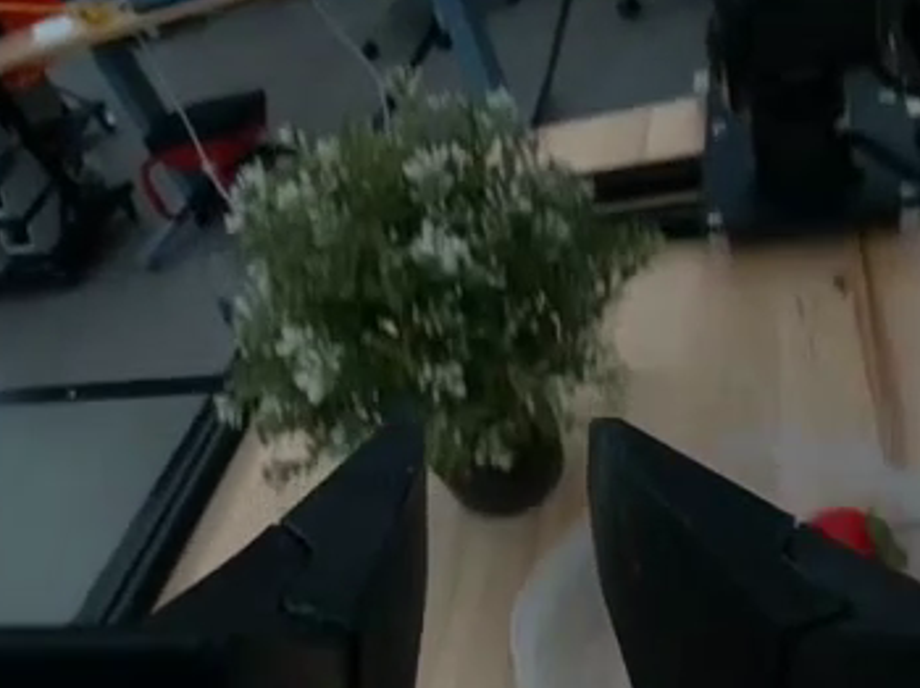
(1) What's the straight-line gap from fingertip to the bushy green potted plant? Tell me briefly.
Solution: 0.21 m.
